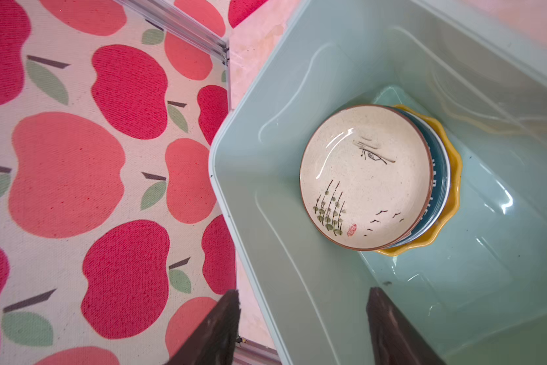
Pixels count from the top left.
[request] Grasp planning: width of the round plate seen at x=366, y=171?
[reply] approx. 17.4 centimetres
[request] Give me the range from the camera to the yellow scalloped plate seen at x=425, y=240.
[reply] approx. 27.3 centimetres
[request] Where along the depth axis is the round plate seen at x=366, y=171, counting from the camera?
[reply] approx. 31.0 centimetres
